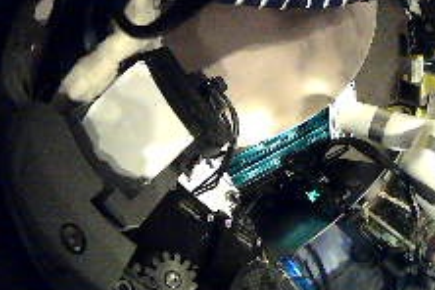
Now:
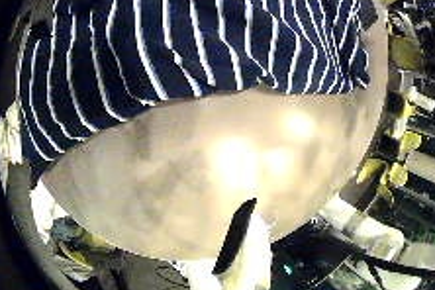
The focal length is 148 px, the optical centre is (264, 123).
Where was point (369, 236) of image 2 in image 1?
[403, 130]
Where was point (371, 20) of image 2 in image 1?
out of view
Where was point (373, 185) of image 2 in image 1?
hidden
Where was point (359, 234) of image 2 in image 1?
[390, 130]
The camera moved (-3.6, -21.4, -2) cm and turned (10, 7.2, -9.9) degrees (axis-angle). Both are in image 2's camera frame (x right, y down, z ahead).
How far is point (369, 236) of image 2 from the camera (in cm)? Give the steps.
In image 1: (403, 130)
Lens distortion: too large to triangulate
Estimated depth ≈ 30.1 cm
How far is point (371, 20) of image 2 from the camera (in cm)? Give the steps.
In image 1: out of view, so can't triangulate
Estimated depth ≈ 28.6 cm
